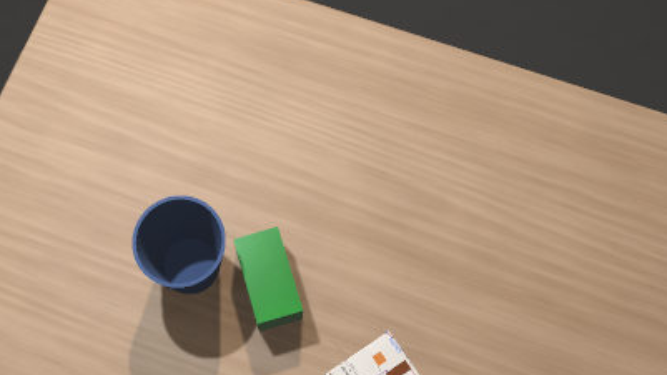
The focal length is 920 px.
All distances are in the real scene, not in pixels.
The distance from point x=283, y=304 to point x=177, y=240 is 11 cm.
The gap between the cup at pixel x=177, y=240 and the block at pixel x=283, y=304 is 1 cm.
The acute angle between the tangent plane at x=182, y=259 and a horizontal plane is 0°.
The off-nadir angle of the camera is 17°.
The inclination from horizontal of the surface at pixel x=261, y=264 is 0°.
